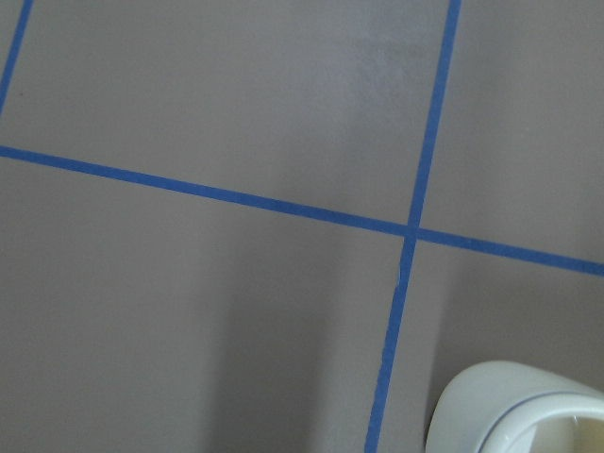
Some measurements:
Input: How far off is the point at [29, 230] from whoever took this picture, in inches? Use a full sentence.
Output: Seen from the camera, the point at [29, 230] lies at a depth of 15.9in.
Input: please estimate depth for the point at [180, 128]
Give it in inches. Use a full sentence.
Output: The scene depth at the point at [180, 128] is 15.9in.
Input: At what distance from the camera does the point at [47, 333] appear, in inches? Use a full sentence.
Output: The z-distance from the camera to the point at [47, 333] is 15.4in.
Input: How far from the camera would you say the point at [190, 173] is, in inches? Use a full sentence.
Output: Relative to the camera, the point at [190, 173] sits at a depth of 15.6in.
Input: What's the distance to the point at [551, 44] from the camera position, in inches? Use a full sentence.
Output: The distance from the camera to the point at [551, 44] is 15.0in.
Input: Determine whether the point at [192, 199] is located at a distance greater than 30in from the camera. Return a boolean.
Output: false
